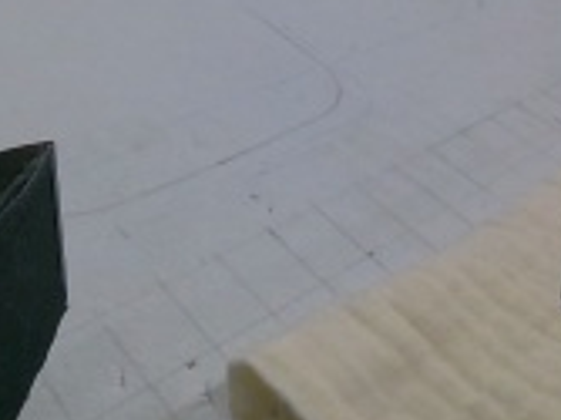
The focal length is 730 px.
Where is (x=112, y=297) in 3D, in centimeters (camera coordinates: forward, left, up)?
(19.4, 4.5, -2.3)

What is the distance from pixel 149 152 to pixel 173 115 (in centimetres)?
2.3

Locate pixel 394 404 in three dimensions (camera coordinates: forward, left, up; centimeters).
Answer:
(16.2, -2.4, -4.2)

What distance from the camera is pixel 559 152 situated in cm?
28.1

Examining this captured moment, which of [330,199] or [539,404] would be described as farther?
[330,199]

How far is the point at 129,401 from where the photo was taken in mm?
173

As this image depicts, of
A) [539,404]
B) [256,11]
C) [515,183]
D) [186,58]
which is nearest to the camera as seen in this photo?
[539,404]

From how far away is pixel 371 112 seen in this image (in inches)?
10.96

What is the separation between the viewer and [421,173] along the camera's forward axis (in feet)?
0.841

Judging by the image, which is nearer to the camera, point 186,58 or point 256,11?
point 186,58

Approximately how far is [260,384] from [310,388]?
0.42 inches

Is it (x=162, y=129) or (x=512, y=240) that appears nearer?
(x=512, y=240)

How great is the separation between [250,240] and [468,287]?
0.064 meters

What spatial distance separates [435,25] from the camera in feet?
1.120

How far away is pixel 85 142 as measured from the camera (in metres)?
0.236

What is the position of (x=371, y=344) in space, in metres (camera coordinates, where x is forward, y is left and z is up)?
(0.172, -0.021, -0.031)

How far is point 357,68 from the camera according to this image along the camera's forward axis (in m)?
0.300

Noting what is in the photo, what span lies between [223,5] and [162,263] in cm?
15.7

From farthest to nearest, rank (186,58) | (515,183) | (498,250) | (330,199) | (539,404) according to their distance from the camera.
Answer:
(186,58) > (515,183) > (330,199) > (498,250) > (539,404)

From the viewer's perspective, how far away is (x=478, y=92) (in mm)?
304

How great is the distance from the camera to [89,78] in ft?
0.860

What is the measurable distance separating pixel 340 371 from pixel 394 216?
8.4cm
